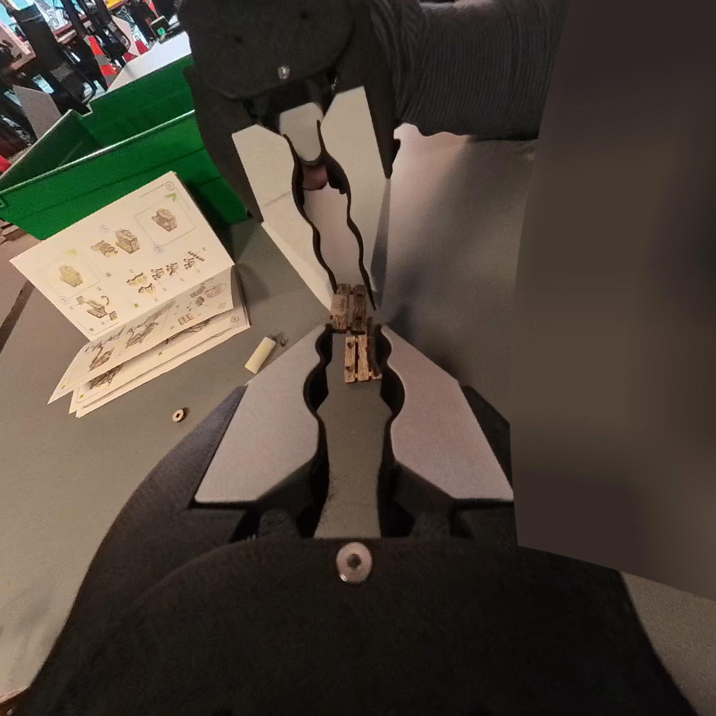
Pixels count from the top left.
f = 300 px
depth at the spot at pixel x=483, y=238	8.8 inches
front-most of the spot at pixel x=437, y=423, the spot at pixel x=415, y=112	The spot at pixel x=437, y=423
distance camera to the spot at pixel x=356, y=66	5.4 inches
distance from camera to the spot at pixel x=305, y=429	3.1 inches
camera depth of the spot at pixel x=283, y=21	5.1 inches
